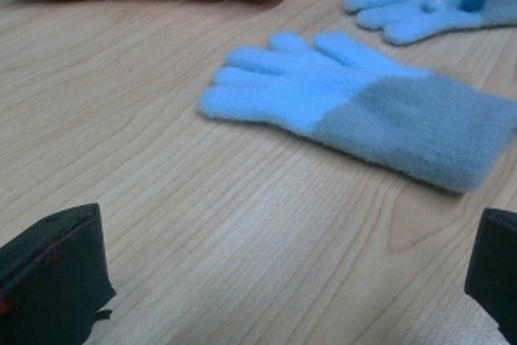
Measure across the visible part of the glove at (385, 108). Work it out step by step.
Physical span ≈ 13.1 cm
Endpoints: (226, 60), (505, 145)
Span in pixels = √((505 - 226)² + (145 - 60)²) = 292 px
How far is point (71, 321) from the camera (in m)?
0.075
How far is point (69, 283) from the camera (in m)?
0.074
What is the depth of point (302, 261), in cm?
12.8
